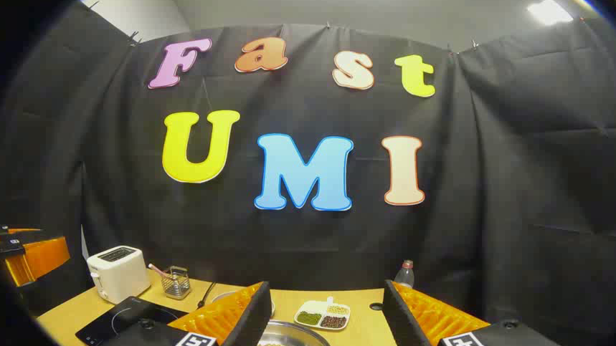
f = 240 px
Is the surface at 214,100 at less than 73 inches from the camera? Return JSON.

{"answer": true}

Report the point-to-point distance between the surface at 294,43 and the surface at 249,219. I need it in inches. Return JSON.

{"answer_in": 34.3}

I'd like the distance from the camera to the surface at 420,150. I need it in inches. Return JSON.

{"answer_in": 33.9}

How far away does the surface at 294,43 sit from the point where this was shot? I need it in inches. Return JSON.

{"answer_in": 34.9}

